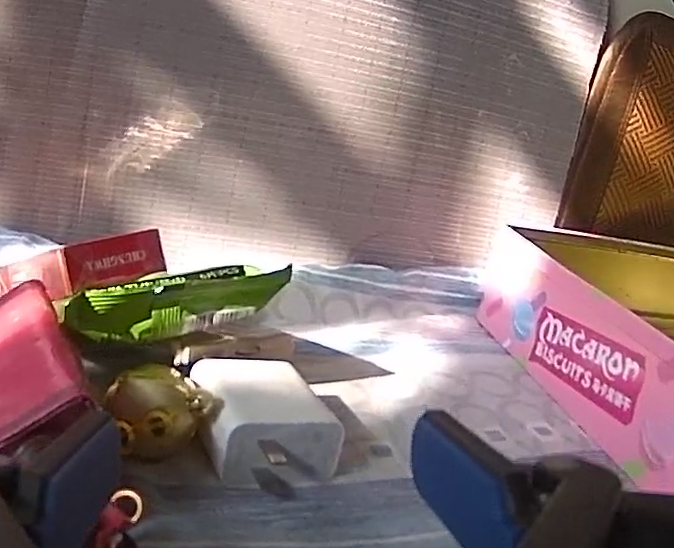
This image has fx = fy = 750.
Need depth of the white charger @ (274, 411) from the camera. I need it in m.
=> about 0.280 meters
Is the green snack packet @ (174, 311) nearer the camera than the red carton @ (113, 259), or is it the reverse?
=> the green snack packet
How far from the camera would you say the gold round toy @ (152, 411) is, in m?
=> about 0.259 meters
What depth would a depth sensor at the camera report for point (164, 157), in m?
=> about 0.451 meters
